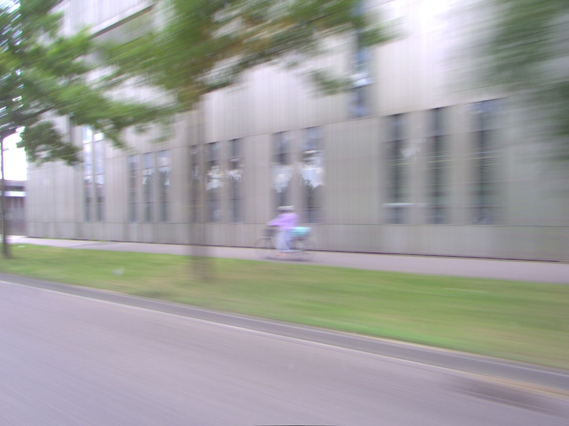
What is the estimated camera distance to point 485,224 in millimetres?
10525

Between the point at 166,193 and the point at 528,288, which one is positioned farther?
the point at 166,193

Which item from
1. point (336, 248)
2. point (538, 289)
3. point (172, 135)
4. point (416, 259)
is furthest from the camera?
point (336, 248)

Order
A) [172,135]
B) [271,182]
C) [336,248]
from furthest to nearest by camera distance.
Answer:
[271,182] > [336,248] > [172,135]

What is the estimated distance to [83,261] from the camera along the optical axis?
11839 mm

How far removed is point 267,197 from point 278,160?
1.60 m

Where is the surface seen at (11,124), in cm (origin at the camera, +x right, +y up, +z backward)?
(-965, 301, -1269)

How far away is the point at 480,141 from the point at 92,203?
21535 mm

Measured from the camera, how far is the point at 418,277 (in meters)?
8.09

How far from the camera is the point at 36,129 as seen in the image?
593 inches

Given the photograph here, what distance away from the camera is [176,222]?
1816cm

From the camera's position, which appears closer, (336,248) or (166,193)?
(336,248)

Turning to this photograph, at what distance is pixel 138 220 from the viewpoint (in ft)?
64.5

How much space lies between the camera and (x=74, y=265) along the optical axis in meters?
11.0

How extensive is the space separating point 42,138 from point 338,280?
15.4 meters

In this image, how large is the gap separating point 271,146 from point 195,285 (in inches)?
350

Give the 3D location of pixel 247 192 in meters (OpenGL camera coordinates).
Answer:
(-1.62, 0.87, -15.53)

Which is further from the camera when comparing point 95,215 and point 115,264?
point 95,215

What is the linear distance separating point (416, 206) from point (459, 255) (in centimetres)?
200

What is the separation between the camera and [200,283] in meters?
7.32

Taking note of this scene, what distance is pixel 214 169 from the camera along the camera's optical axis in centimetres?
1700

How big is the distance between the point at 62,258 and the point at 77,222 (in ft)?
39.2

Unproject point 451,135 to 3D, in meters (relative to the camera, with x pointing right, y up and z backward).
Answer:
(5.30, 2.37, -11.00)
